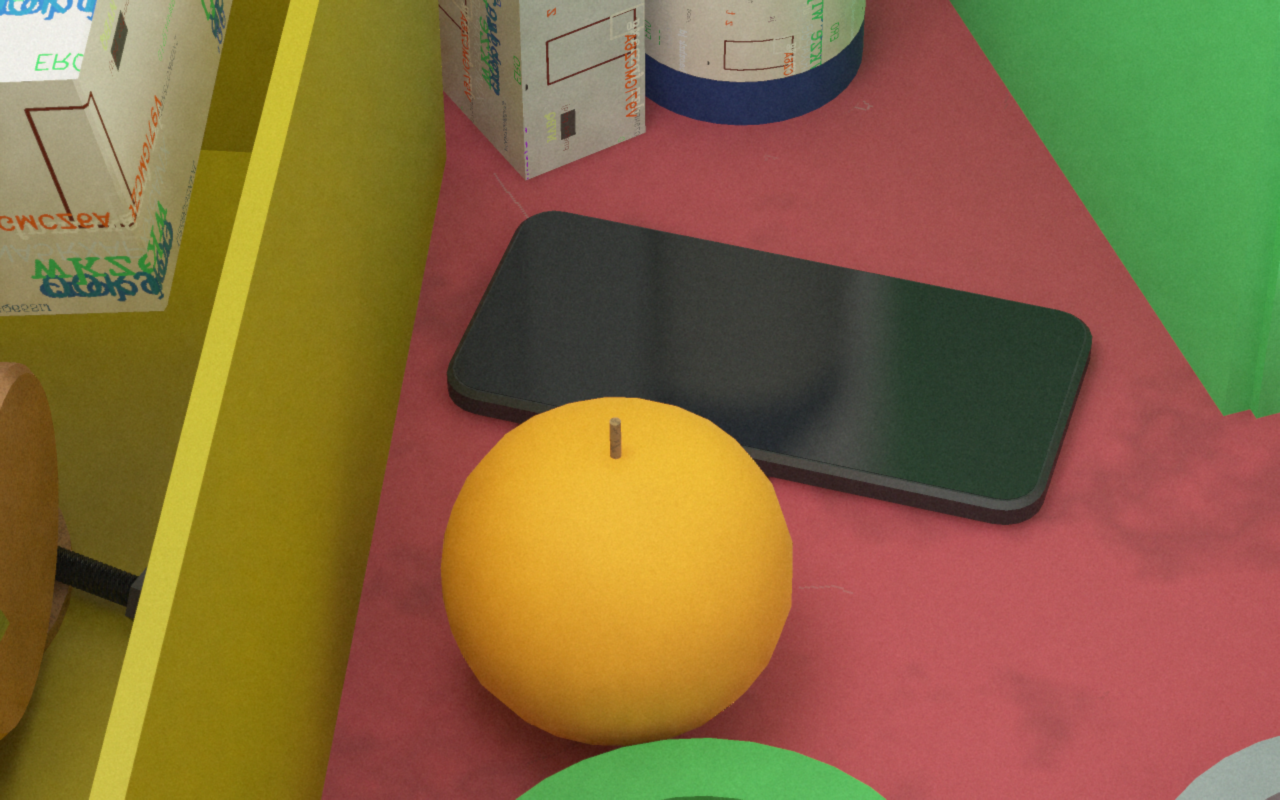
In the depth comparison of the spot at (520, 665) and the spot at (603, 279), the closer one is the spot at (520, 665).
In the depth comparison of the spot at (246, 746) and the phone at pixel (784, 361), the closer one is the spot at (246, 746).
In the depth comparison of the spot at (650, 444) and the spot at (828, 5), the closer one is the spot at (650, 444).
